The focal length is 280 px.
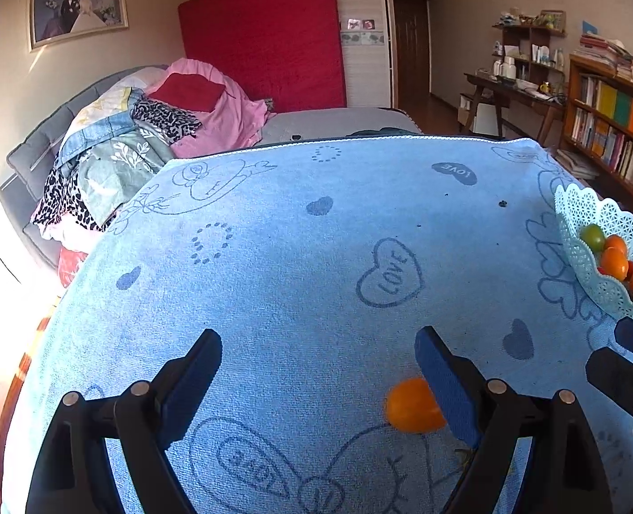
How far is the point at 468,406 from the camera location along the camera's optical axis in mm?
64

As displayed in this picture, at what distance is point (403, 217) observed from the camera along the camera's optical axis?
0.948 ft

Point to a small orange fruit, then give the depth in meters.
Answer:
(412, 405), 0.125 meters

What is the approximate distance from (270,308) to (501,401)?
0.181 m

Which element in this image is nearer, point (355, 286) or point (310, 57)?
point (355, 286)

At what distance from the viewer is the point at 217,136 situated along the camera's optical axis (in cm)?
123.2

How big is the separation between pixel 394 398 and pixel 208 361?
0.326ft

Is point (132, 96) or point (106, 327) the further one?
point (132, 96)

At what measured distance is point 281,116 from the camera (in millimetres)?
1972

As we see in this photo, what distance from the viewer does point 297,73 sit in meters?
2.442

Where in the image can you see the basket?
[576, 238]

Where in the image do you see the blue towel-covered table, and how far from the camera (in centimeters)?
(302, 252), 26.4 centimeters

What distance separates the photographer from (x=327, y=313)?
0.689ft

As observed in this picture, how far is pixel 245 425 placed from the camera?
0.490 feet

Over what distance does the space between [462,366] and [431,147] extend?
17.67 inches

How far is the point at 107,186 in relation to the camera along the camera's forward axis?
69.6 cm

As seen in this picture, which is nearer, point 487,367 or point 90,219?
point 487,367

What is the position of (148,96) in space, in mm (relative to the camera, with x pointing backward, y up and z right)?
(-1191, 946, -994)

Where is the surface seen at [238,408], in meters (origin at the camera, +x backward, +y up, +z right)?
(-0.158, -0.101, -0.052)

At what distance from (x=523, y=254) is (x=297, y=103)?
116.74 inches
